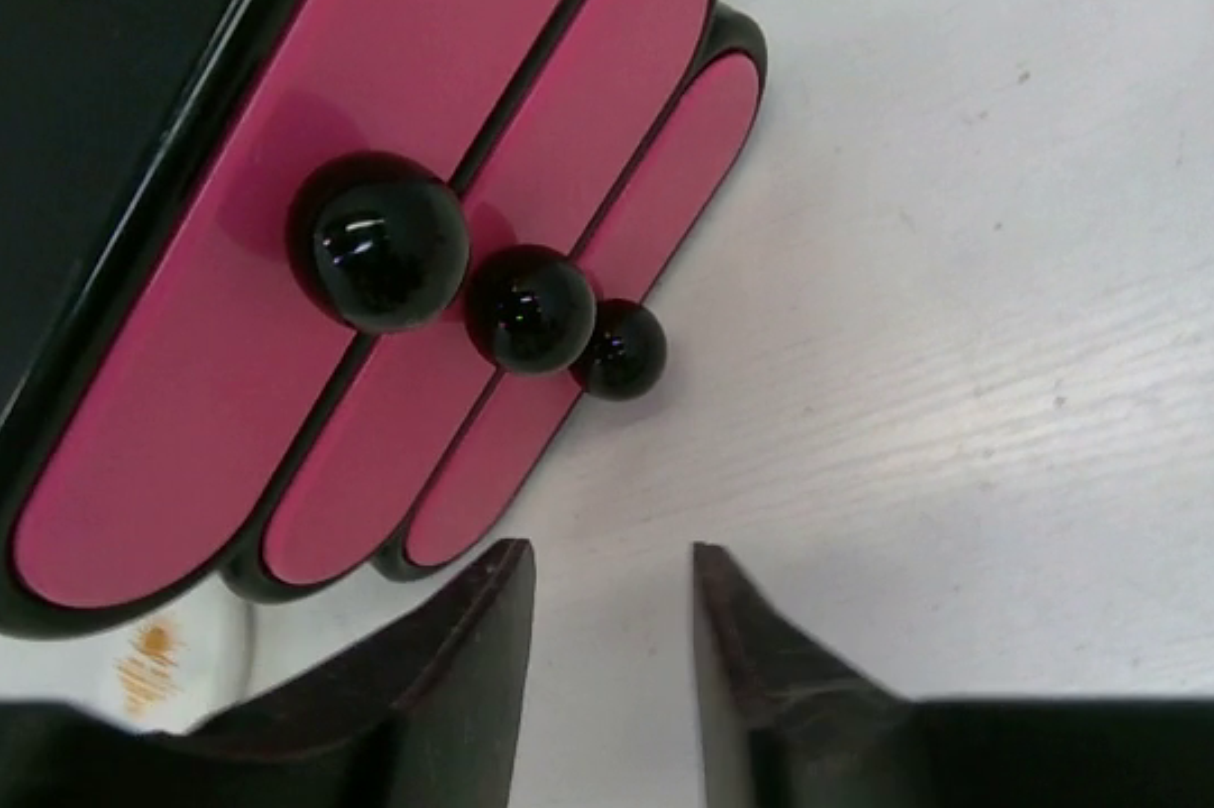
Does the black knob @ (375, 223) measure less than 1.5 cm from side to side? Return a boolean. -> false
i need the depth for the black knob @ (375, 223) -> 14 cm
